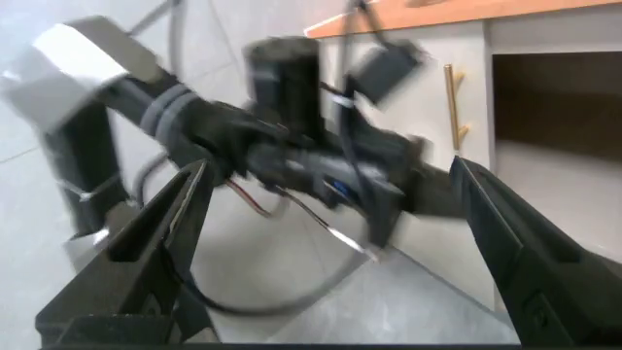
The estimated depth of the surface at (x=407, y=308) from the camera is 912mm.
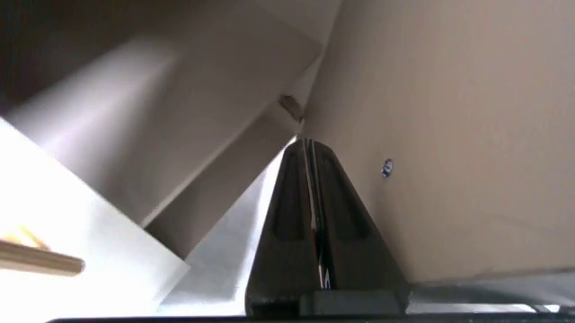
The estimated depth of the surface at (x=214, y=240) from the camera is 648mm.
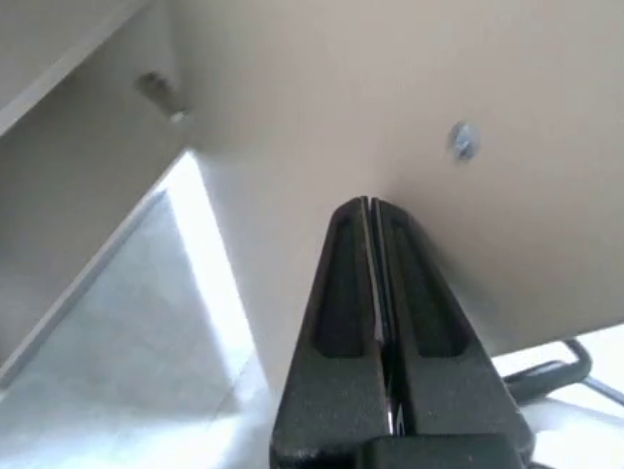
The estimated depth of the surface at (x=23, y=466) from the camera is 557mm.
